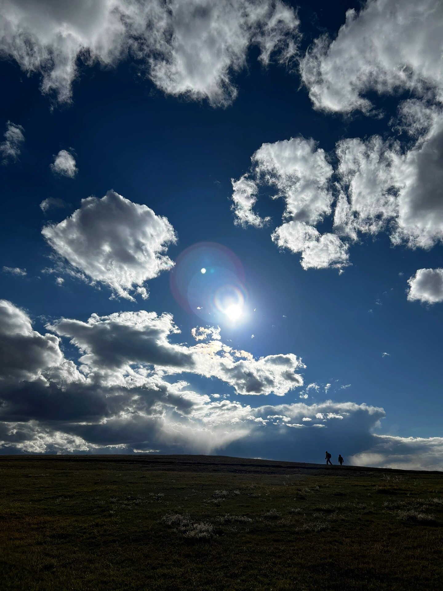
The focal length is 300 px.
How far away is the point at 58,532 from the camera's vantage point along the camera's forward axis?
22094 mm

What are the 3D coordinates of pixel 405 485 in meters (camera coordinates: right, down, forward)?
(27.68, 28.56, 45.41)

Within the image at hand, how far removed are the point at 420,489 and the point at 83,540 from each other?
42.0m

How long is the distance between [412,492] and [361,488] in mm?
6393

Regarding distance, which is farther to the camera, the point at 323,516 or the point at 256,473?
the point at 256,473

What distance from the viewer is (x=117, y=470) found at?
226 feet

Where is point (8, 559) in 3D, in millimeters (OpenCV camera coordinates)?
(-11822, 14655, 16734)

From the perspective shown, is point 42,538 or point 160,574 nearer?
point 160,574

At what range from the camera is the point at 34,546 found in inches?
751

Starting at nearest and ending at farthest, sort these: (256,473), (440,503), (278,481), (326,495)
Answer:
1. (440,503)
2. (326,495)
3. (278,481)
4. (256,473)

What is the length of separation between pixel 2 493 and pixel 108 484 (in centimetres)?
1327

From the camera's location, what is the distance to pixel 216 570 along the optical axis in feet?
53.1

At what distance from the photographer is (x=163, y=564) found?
17.0 m

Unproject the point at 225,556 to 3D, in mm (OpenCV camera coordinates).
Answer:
(228, 15462, 17906)

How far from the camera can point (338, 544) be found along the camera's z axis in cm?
1952

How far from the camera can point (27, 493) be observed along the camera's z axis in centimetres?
3725

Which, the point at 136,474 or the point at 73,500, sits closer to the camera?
the point at 73,500

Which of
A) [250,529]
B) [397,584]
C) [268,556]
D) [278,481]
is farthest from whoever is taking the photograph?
[278,481]

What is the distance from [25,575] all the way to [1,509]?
17224mm

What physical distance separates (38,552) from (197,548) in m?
9.63

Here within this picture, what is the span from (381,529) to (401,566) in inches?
294

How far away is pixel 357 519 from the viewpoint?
2548 centimetres

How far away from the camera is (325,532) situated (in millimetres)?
22047
